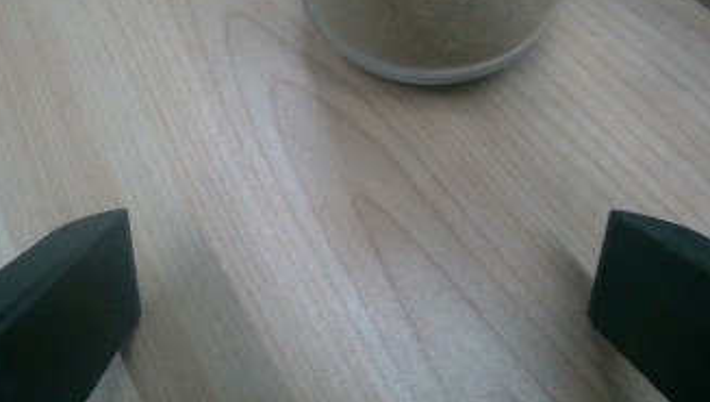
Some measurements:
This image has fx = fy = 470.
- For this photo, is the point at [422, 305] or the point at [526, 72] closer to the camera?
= point at [422, 305]
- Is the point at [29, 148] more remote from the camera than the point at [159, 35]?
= no
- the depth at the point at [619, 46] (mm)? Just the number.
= 164
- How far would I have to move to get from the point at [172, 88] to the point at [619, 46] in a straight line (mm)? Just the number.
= 148
